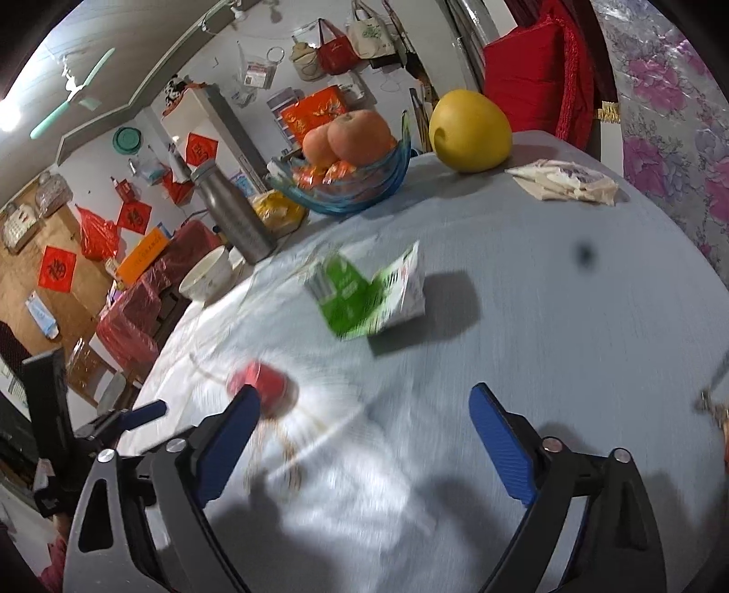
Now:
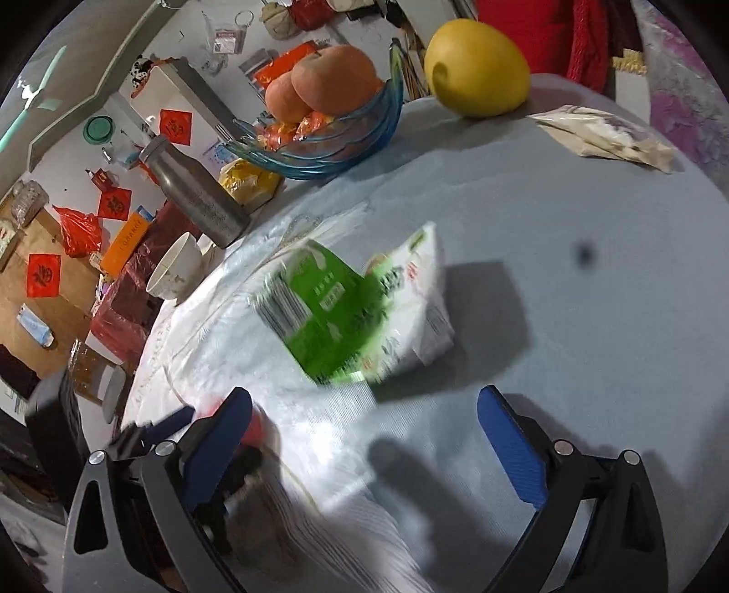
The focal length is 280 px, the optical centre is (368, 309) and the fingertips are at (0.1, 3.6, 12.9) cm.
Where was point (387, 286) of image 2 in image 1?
[387, 283]
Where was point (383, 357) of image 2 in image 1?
[381, 319]
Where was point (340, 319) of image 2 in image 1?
[354, 305]
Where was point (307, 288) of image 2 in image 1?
[334, 280]
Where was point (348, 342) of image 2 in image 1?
[358, 317]
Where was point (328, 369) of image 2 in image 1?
[345, 329]
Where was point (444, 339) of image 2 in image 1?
[420, 307]
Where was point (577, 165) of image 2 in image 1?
[537, 206]
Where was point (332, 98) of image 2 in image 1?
[357, 152]
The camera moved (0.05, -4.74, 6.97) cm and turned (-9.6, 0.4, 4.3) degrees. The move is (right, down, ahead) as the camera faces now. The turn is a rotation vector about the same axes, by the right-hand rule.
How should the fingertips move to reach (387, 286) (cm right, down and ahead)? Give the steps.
In image 1: (387, 283)
Lens distortion: small
Corrected for the turn = (387, 283) rotated by (9.6, -0.4, -4.3) degrees = (382, 233)
Disparity in y = 233 - 286 = -53 px
Pixels from centre = 233 - 309 = -76 px
Depth = (focal length * move down - pixels from centre * move ahead) / disparity = (280 * (-4.74) - (-76) * 6.97) / (-53) = (-1327.2 - (-529.72)) / (-53) = -797.48 / (-53) = 15.0 cm
Right of the camera = (x - centre x) * depth / focal length = (387 - 368) * 15.0 / 280 = 1.0 cm
Down from the camera = (y - centre y) * depth / focal length = (286 - 309) * 15.0 / 280 = -1.2 cm
From the fingertips = (right, down, depth) - fingertips = (1.0, -1.2, 15.0) - (0.1, 3.6, 12.9) = (0.9, -4.8, 2.1) cm
Would closing now pinch that exact spot? no
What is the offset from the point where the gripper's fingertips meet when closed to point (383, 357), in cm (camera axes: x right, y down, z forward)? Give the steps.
In image 1: (381, 319)
Lens distortion: small
Corrected for the turn = (381, 319) rotated by (9.6, -0.4, -4.3) degrees = (378, 271)
Disparity in y = 271 - 357 = -86 px
Pixels from centre = 271 - 309 = -38 px
Depth = (focal length * move down - pixels from centre * move ahead) / disparity = (280 * (-4.74) - (-38) * 6.97) / (-86) = (-1327.2 - (-264.86)) / (-86) = -1062.34 / (-86) = 12.4 cm
Right of the camera = (x - centre x) * depth / focal length = (383 - 368) * 12.4 / 280 = 0.7 cm
Down from the camera = (y - centre y) * depth / focal length = (357 - 309) * 12.4 / 280 = 2.1 cm
From the fingertips = (right, down, depth) - fingertips = (0.7, 2.1, 12.4) - (0.1, 3.6, 12.9) = (0.6, -1.5, -0.5) cm
Would closing now pinch that exact spot? maybe
